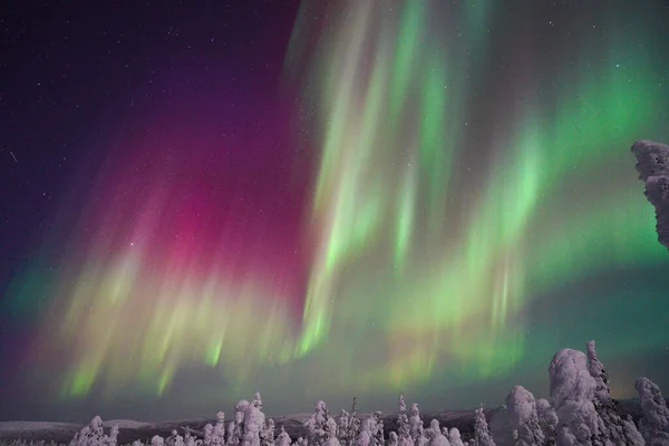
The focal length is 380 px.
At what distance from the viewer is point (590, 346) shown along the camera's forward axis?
24.6m

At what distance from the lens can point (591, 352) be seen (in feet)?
79.4

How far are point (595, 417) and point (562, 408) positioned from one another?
1.57m

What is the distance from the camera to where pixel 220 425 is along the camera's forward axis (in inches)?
2133

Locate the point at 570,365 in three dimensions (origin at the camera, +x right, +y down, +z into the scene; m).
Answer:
(13.68, 8.25, 21.81)

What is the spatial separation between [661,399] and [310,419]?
34388 mm

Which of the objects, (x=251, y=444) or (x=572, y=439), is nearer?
(x=572, y=439)

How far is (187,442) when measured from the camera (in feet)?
262

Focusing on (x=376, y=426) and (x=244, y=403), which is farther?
(x=376, y=426)

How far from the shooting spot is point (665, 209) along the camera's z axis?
41.1 ft

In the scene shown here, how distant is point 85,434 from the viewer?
53.8 m

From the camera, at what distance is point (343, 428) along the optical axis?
219 ft

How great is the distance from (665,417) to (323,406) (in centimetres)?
3127

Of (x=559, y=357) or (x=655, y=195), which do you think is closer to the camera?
(x=655, y=195)

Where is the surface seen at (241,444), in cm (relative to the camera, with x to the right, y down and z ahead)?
(-770, 1830, 3108)

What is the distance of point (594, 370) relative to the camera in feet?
75.2

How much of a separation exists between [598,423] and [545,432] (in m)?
10.9

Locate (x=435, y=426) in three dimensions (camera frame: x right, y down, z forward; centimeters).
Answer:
(1534, 3094, 5716)

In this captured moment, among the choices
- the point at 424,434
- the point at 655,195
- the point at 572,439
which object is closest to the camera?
the point at 655,195

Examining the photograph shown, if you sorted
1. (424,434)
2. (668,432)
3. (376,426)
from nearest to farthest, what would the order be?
1. (668,432)
2. (424,434)
3. (376,426)

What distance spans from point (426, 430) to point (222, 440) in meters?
36.3

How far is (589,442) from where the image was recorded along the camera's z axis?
65.5ft

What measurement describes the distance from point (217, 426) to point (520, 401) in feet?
141
